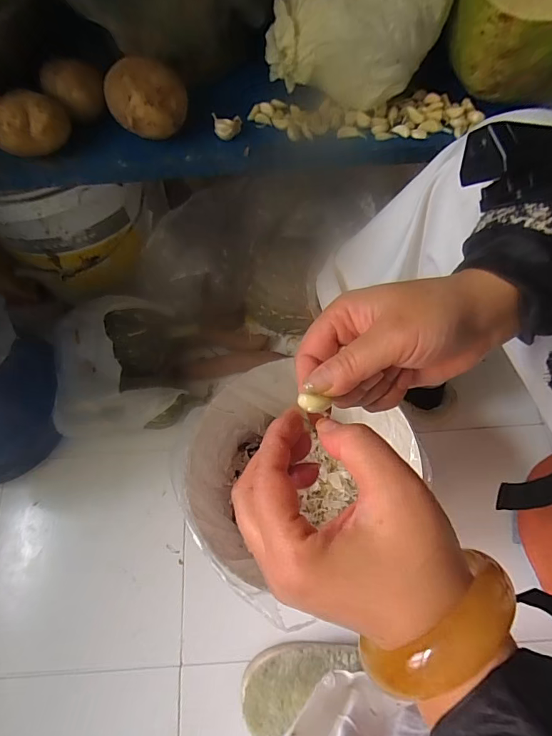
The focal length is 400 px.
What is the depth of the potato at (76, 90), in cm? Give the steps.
Edges: (40, 84), (103, 84)
Physical size ≈ 6.6 cm
Size in pixels = 103 - 40 = 63 px
Distance from the camera = focal length * physical size / size in pixels = 400 * 6.6 / 63 = 41.9 cm
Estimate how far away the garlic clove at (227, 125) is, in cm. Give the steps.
Edges: (213, 125), (242, 125)
Physical size ≈ 3.2 cm
Size in pixels = 242 - 213 = 29 px
Distance from the camera = focal length * physical size / size in pixels = 400 * 3.2 / 29 = 44.1 cm
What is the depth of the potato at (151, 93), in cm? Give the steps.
Edges: (104, 98), (188, 98)
Physical size ≈ 8.7 cm
Size in pixels = 188 - 104 = 84 px
Distance from the camera = focal length * physical size / size in pixels = 400 * 8.7 / 84 = 41.4 cm
